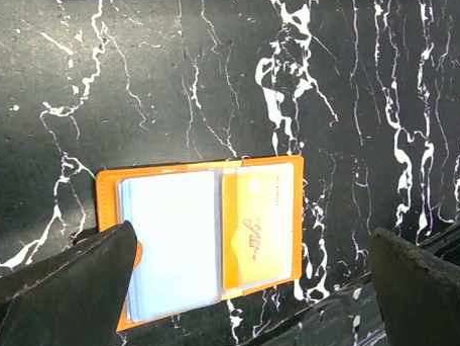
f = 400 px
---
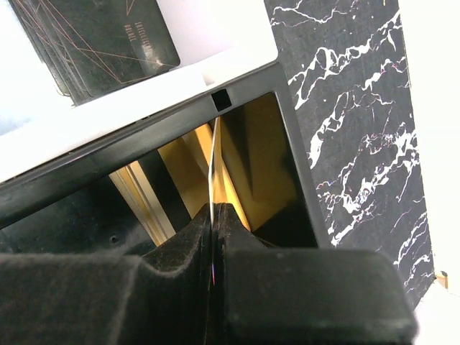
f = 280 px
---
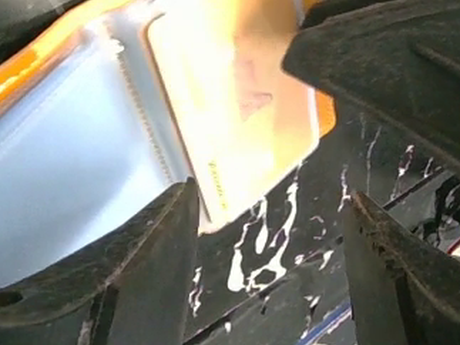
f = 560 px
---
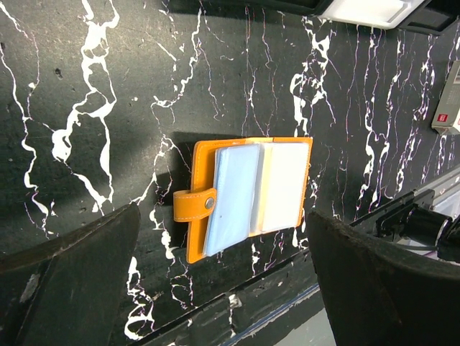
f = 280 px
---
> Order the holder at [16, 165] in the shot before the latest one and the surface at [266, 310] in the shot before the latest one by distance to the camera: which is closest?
holder at [16, 165] in the shot before the latest one
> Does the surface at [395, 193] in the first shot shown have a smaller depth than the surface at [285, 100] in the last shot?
No
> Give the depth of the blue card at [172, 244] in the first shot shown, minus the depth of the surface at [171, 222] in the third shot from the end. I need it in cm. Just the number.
9.0
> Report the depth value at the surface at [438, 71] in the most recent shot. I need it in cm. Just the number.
45.1
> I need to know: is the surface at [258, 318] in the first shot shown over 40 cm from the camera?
No
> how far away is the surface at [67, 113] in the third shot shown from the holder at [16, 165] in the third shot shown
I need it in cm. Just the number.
1.7
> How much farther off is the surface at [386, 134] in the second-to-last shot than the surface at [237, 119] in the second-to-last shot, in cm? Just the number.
11.0
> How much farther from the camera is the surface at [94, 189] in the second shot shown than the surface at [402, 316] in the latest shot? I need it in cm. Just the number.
8.7
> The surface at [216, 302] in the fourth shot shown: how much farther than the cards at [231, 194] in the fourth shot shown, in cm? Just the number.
6.5
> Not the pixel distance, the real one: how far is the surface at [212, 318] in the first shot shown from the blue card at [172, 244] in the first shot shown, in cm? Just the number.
7.6
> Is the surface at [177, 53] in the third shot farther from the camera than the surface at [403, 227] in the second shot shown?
No
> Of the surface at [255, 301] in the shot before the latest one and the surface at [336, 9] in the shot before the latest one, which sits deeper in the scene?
surface at [255, 301] in the shot before the latest one
